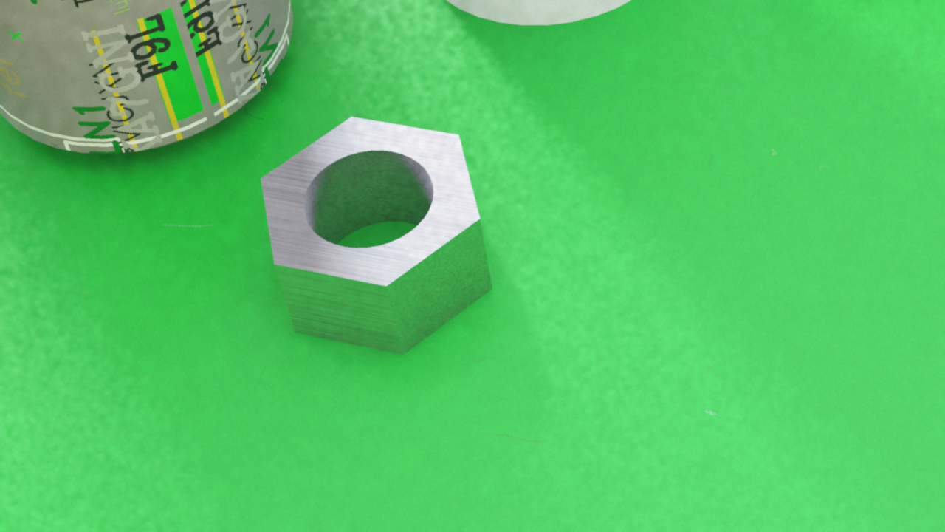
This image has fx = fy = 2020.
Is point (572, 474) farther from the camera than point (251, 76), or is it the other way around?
Point (251, 76).
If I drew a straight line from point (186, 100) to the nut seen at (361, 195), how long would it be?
4.3 cm.
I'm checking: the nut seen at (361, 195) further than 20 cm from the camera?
Yes.
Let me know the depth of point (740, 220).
38.9 cm.
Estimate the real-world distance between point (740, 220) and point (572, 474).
6.6 cm.
